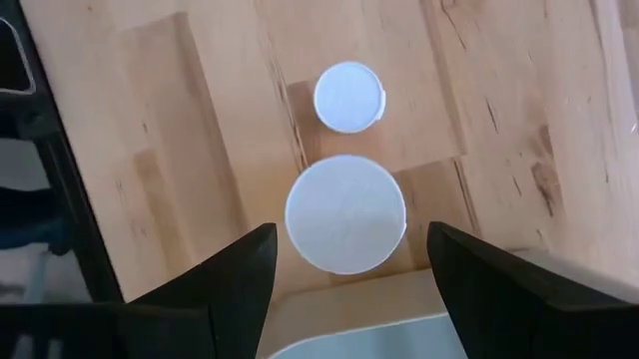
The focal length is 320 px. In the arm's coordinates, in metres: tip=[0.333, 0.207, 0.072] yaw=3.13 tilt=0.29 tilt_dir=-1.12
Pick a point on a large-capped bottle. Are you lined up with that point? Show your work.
Large-capped bottle: at (344, 213)
Spot straight below the gripper: (358, 226)
Offset right in the picture ≈ -0.005 m
Offset up in the picture ≈ 0.005 m
Picture right, in the arm's axes = (cos(yaw), sin(yaw)) = (cos(3.13), sin(3.13)) = (-1.000, 0.012)
Picture up, in the arm's axes = (-sin(yaw), cos(yaw)) = (-0.012, -1.000)
Move = offset right × picture right + offset up × picture up = -0.005 × (-1.000, 0.012) + 0.005 × (-0.012, -1.000) = (0.005, -0.005) m
Goal = tip + move = (0.333, 0.207) + (0.005, -0.005) = (0.338, 0.202) m
Distance to move = √(0.005² + (-0.005)²) = 0.007 m
Lined up (within 0.02 m)? 0.007 < 0.02, so yes
